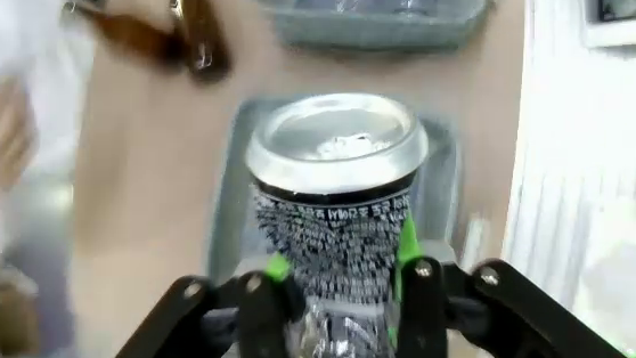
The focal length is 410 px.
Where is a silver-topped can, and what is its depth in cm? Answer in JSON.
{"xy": [334, 160], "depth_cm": 10.3}
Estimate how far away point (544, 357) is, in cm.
7.5
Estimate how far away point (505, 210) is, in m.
0.390
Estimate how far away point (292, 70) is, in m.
0.467
